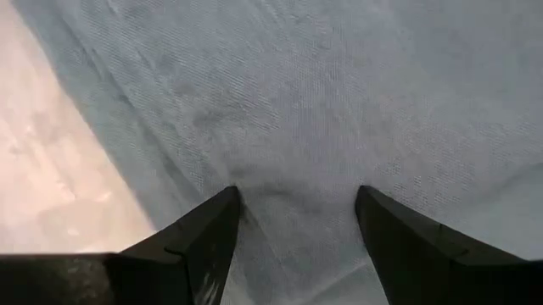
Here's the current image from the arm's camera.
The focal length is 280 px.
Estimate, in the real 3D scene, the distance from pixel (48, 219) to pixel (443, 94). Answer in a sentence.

distance from pixel (48, 219) to pixel (443, 94) is roughly 17.2cm

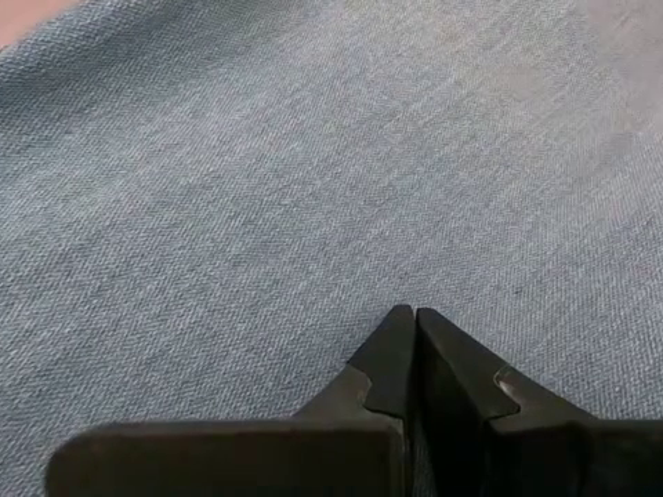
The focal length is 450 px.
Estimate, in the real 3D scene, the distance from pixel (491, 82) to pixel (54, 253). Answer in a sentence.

distance from pixel (491, 82) to pixel (54, 253) is roughly 14.8cm

